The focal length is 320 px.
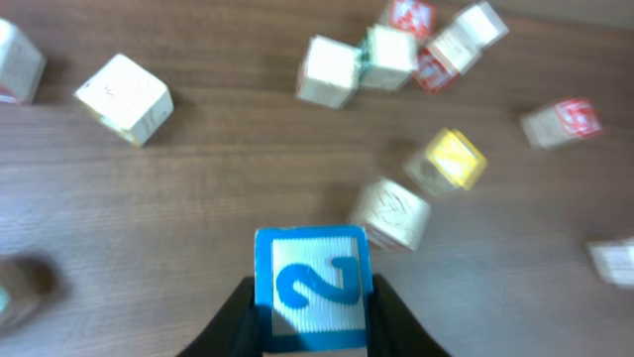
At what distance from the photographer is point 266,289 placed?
0.262ft

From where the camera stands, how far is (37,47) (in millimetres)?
182

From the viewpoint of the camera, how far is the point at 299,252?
8.4cm

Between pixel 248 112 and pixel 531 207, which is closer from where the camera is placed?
pixel 248 112

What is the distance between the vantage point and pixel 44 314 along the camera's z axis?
0.154m

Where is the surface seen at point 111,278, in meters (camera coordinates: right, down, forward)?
(-0.107, 0.051, 0.165)

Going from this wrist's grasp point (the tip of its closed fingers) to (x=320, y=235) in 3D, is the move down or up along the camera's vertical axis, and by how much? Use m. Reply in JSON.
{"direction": "up", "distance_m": 0.019}

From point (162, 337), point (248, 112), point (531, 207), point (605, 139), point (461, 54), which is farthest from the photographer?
point (605, 139)

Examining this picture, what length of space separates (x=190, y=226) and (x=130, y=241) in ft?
0.102

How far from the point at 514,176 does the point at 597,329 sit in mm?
133

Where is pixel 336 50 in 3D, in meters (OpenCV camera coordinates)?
(0.012, -0.081, 0.201)

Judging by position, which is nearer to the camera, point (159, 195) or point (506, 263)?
point (159, 195)

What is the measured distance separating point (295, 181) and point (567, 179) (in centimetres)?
24.3

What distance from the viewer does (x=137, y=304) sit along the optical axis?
0.542 feet

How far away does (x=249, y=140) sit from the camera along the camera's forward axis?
204 mm

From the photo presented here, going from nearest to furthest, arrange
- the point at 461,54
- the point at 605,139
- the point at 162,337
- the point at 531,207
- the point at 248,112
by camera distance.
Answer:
the point at 162,337 → the point at 248,112 → the point at 461,54 → the point at 531,207 → the point at 605,139

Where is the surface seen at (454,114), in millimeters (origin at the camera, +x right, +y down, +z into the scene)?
(110, -52, 258)

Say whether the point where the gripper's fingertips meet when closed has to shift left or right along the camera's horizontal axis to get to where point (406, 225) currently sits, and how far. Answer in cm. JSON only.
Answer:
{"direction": "right", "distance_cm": 5.3}

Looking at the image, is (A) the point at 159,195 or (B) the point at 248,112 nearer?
(A) the point at 159,195

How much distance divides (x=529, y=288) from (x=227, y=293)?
0.716 ft

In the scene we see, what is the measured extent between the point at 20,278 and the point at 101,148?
7.3 centimetres

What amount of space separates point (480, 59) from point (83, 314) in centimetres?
33.7

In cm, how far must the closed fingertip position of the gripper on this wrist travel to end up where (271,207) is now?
10.7

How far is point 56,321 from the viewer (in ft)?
0.506

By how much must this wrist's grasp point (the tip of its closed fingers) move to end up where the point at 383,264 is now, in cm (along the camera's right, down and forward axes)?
(4.4, 2.2, 11.4)

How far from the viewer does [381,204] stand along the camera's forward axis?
0.609ft

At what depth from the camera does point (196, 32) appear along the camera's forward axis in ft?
0.693
